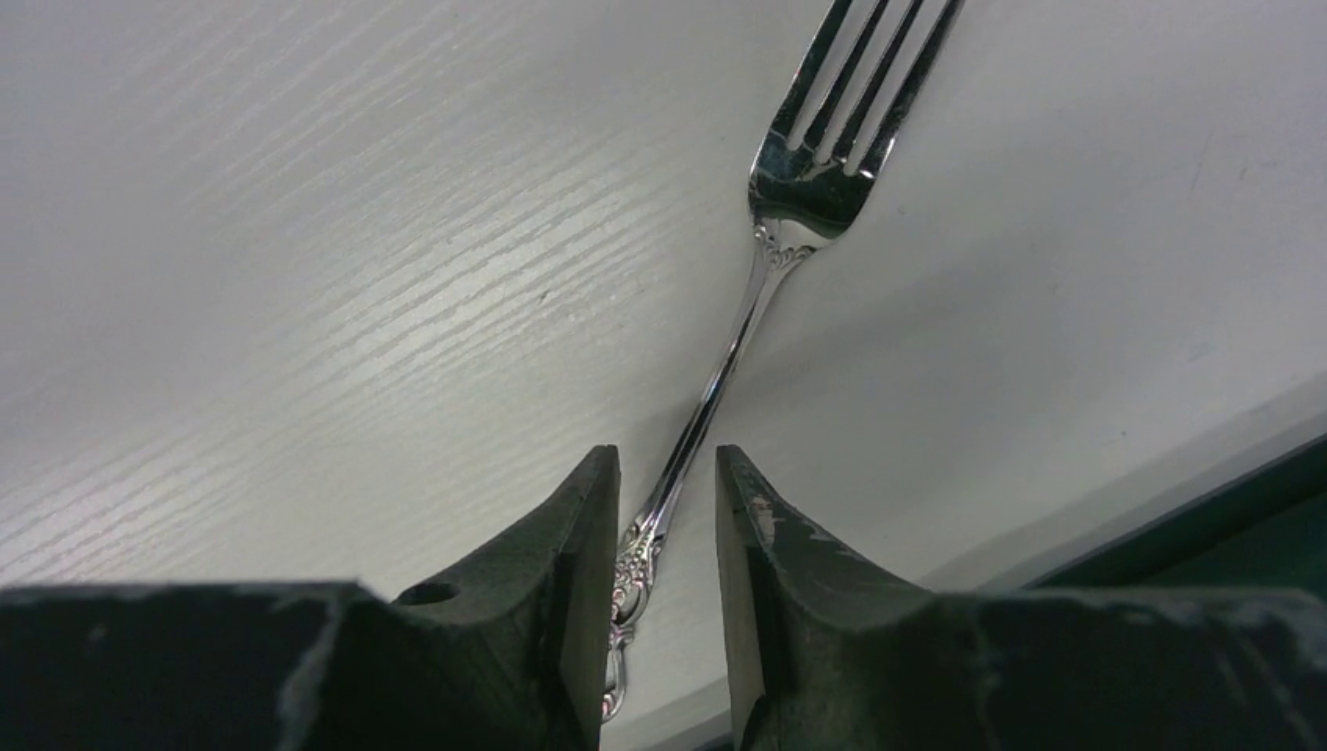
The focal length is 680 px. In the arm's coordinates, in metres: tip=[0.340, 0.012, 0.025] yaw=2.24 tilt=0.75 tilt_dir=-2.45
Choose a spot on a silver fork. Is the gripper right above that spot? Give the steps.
Silver fork: at (803, 188)
Going straight down, the gripper lands at: (667, 447)
Error right in the picture ~ 0.031 m
Error up in the picture ~ 0.061 m
Picture right, in the arm's axes = (cos(yaw), sin(yaw)) = (cos(2.24), sin(2.24)) = (-0.620, 0.784)
Picture up, in the arm's axes = (-sin(yaw), cos(yaw)) = (-0.784, -0.620)
Move = error right * picture right + error up * picture up = 0.031 * (-0.620, 0.784) + 0.061 * (-0.784, -0.620) = (-0.067, -0.014) m
New position = tip + move = (0.340, 0.012) + (-0.067, -0.014) = (0.273, -0.002) m
Length of the move = sqrt((-0.067)**2 + (-0.014)**2) = 0.068 m
Lined up (within 0.02 m)? 0.068 >= 0.02, so no
